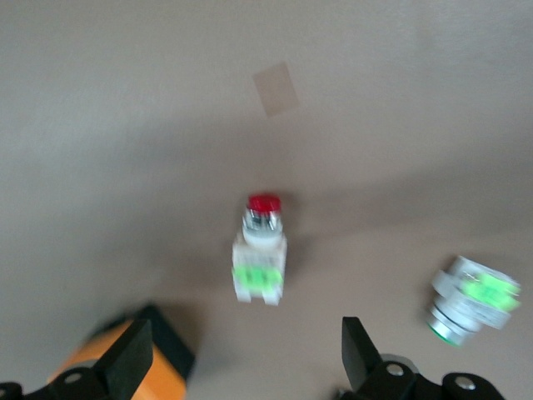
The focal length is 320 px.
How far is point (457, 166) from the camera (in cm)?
22.1
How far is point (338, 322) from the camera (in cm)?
27.5
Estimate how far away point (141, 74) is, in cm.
22.0
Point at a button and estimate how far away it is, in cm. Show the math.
Pixel: (260, 251)
Edges: (232, 246), (286, 251)
Apparent span = √((286 - 232)² + (251 - 246)²) = 54 px
True span ≈ 3.9 cm
Depth = focal length · true span / apparent span = 320 · 3.9 / 54 = 23.1 cm
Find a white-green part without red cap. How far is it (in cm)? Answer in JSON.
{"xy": [470, 300], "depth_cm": 22.7}
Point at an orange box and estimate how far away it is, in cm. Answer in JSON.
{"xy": [161, 378], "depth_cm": 25.6}
